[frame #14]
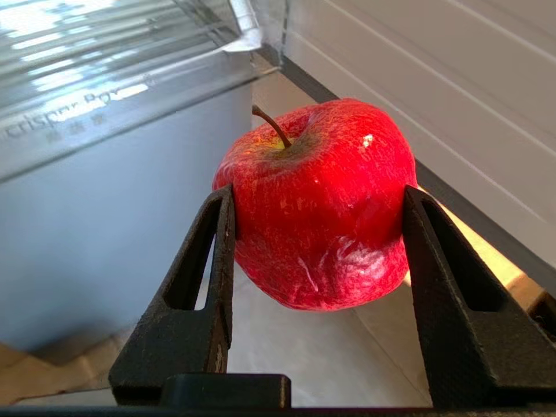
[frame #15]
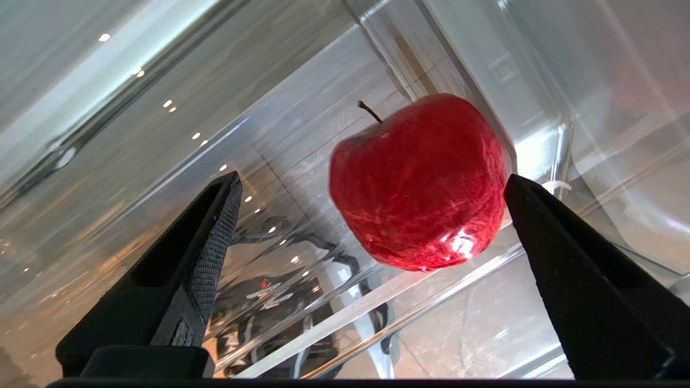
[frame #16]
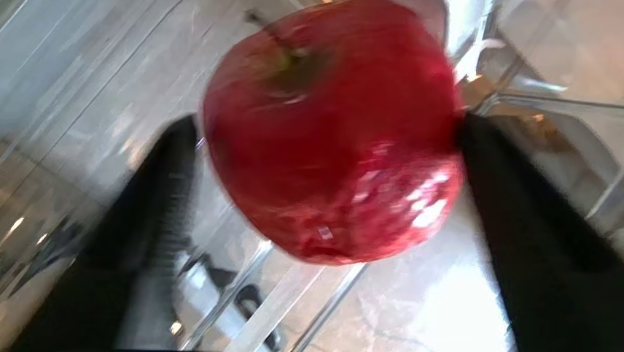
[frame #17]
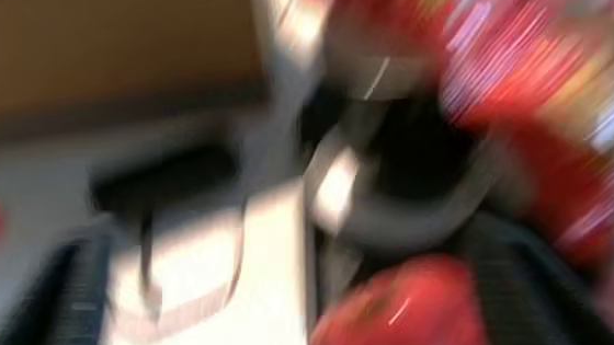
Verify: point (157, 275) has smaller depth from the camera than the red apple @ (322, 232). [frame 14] No
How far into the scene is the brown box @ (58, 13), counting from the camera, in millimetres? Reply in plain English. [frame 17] The z-distance from the camera to the brown box @ (58, 13) is 460 millimeters.
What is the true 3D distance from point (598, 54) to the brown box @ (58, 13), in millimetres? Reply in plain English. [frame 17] The actual distance between point (598, 54) and the brown box @ (58, 13) is close to 321 millimeters.
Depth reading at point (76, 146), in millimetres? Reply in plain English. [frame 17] Looking through the camera, point (76, 146) is about 518 millimeters away.
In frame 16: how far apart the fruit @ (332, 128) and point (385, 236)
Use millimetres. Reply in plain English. The 3D distance between the fruit @ (332, 128) and point (385, 236) comes to 30 millimeters.
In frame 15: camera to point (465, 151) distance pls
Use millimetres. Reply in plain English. From where the picture was taken, point (465, 151) is about 127 millimeters away.
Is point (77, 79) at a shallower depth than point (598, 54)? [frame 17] No
